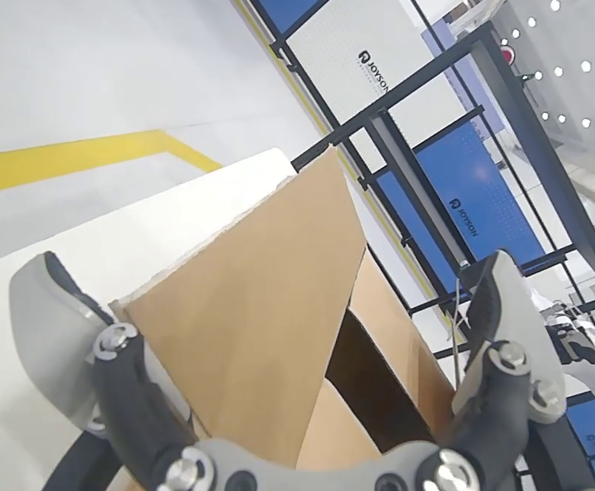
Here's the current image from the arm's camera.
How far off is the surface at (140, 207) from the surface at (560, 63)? 6.67 m
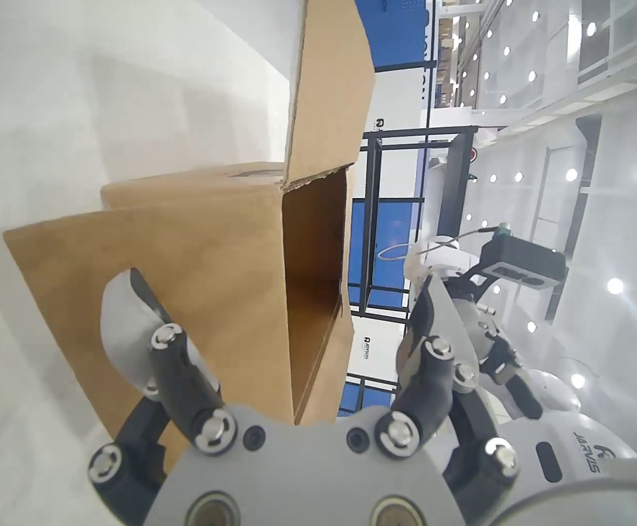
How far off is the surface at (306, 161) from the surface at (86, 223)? 0.14 m
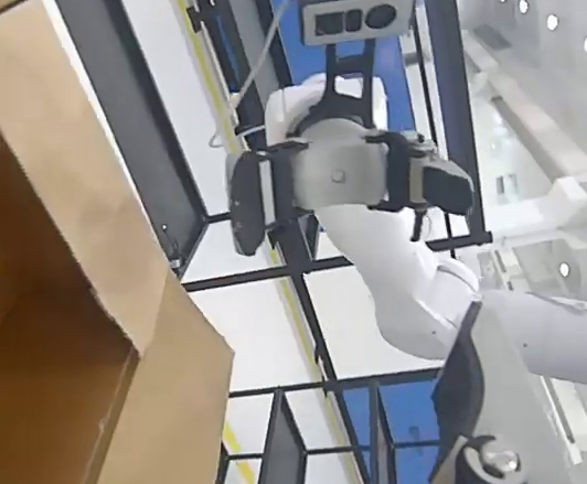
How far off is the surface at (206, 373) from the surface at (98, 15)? 1.02 m
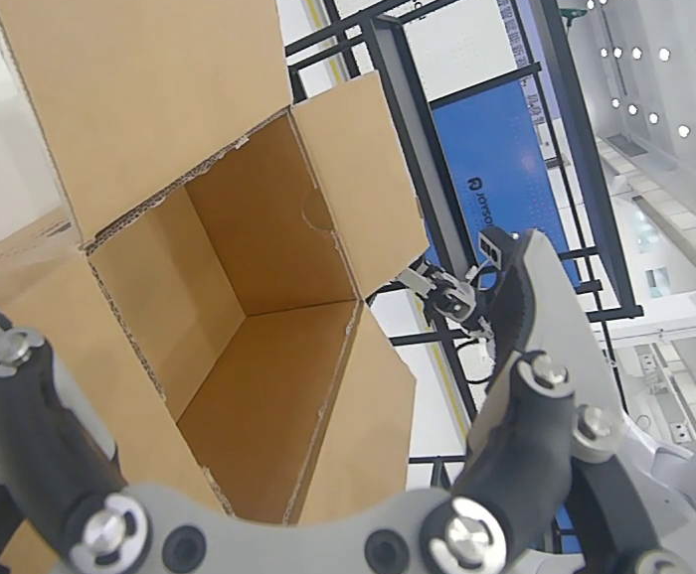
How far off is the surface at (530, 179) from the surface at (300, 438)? 2.95 m
